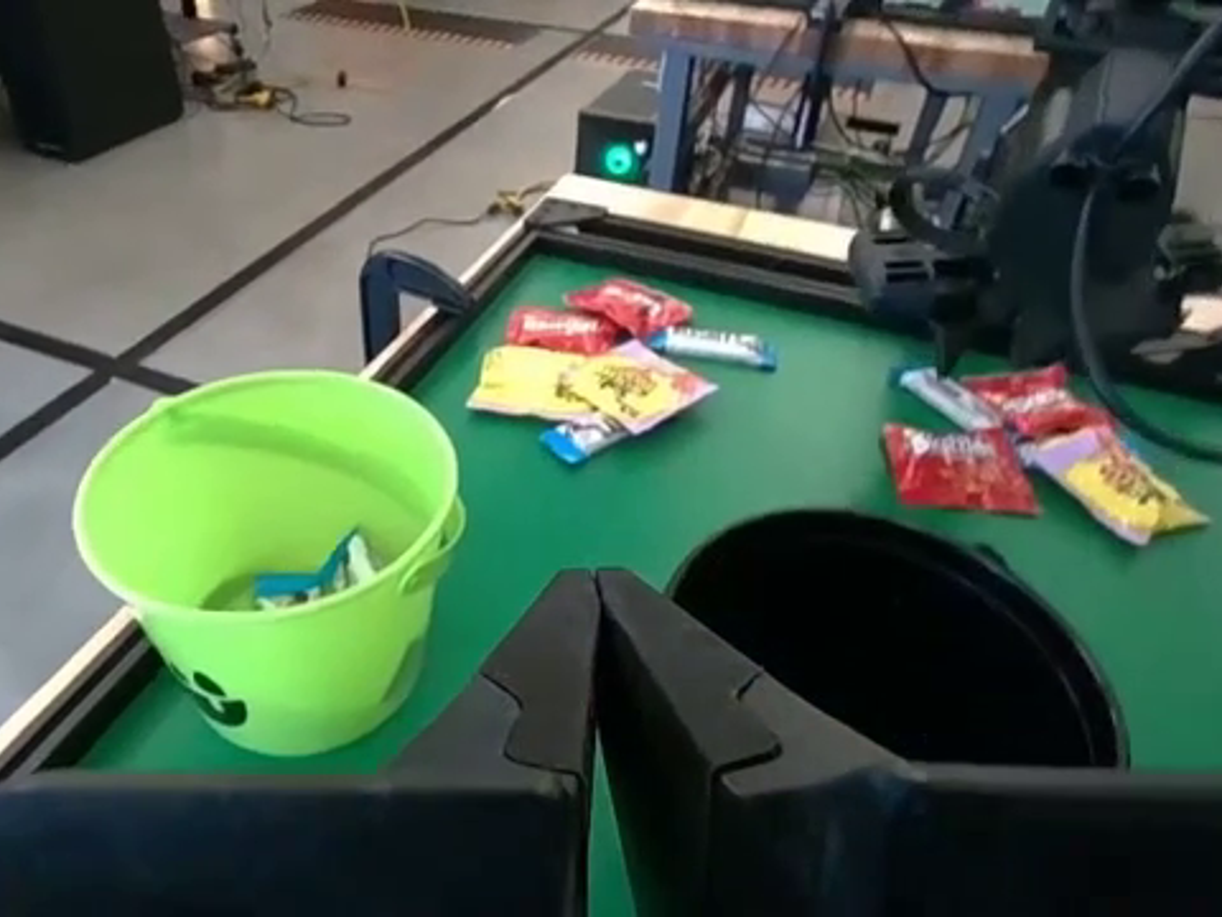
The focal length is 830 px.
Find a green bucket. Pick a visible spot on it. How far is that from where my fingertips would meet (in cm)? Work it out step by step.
Where the fingertips would meet: pixel (601, 609), depth ≈ 11.0 cm
Green bucket: pixel (271, 546), depth ≈ 42.2 cm
Ahead = object depth - fingertip depth = 42.2 - 11.0 = 31.2 cm
Right of the fingertips ≈ -14.0 cm
Down from the fingertips ≈ 2.2 cm
Distance = √(ahead² + right² + down²) = √(31.2² + (-14.0)² + 2.2²) = 34.3 cm
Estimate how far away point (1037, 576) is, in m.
0.450
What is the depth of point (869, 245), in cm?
45.2
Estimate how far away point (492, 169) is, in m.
3.143
